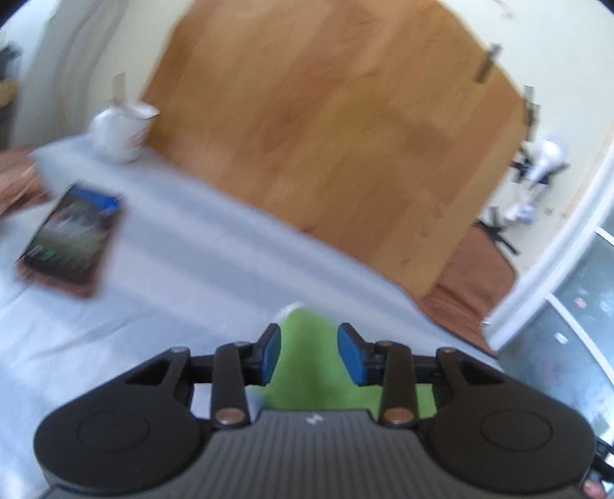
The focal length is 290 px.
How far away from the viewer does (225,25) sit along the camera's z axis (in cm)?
34.9

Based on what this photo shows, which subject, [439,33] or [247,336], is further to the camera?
[439,33]

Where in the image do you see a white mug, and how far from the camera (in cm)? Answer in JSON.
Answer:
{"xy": [123, 133], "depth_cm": 32.2}

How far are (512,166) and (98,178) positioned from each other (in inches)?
32.69

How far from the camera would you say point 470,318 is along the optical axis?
0.75 m

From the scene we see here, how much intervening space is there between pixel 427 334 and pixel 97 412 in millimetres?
565

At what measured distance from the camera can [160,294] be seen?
235 mm

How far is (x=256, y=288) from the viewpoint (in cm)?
33.0

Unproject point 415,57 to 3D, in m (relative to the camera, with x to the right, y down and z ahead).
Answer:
(0.191, -0.385, 0.410)

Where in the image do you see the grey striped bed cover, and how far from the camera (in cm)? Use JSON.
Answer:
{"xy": [192, 250], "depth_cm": 31.4}

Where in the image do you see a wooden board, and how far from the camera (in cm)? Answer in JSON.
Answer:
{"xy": [326, 127], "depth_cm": 48.6}

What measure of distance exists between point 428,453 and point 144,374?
0.276 ft

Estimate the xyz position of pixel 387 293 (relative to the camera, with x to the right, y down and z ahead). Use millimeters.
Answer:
(152, 64, 578)

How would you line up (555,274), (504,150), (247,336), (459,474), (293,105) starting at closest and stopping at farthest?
(459,474) < (247,336) < (293,105) < (504,150) < (555,274)

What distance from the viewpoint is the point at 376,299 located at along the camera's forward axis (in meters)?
0.52

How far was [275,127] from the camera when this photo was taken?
18.77 inches

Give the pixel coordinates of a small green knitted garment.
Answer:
[307,361]

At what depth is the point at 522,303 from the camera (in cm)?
73.9

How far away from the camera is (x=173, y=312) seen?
9.06 inches

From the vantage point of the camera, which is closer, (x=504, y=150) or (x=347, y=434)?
(x=347, y=434)

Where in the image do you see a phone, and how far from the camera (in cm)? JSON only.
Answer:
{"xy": [71, 242], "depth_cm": 19.0}

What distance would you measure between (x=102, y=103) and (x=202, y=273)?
0.45 meters
